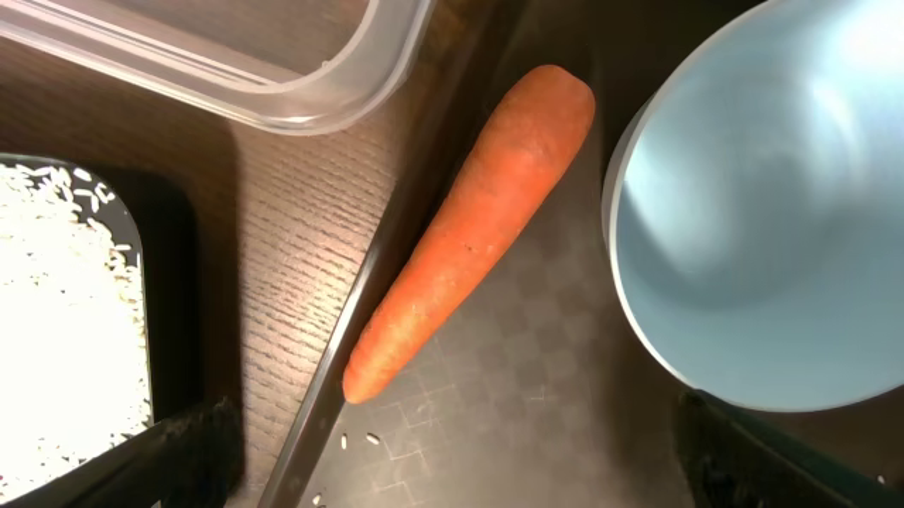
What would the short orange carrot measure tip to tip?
about 137 millimetres
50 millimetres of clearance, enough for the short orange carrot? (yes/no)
yes
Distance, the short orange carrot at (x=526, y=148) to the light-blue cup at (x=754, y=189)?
about 96 millimetres
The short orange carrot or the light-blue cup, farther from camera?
the light-blue cup
